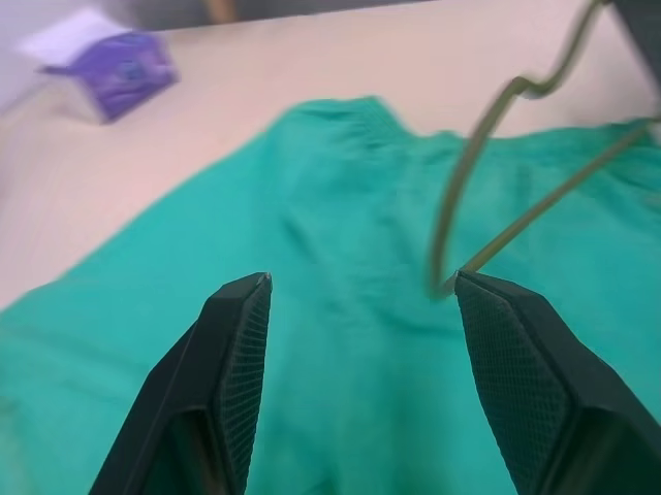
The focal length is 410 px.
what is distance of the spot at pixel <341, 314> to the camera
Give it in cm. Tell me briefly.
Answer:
The spot at pixel <341, 314> is at a depth of 21.0 centimeters.
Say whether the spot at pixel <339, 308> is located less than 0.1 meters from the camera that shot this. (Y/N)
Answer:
N
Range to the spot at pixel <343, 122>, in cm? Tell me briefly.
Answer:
The depth of the spot at pixel <343, 122> is 31.6 centimeters.
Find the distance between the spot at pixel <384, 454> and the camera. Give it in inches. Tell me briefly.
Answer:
From where the picture was taken, the spot at pixel <384, 454> is about 6.4 inches away.
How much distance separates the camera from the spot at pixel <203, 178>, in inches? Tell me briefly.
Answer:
Seen from the camera, the spot at pixel <203, 178> lies at a depth of 12.2 inches.
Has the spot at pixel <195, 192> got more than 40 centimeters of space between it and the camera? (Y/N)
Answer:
N
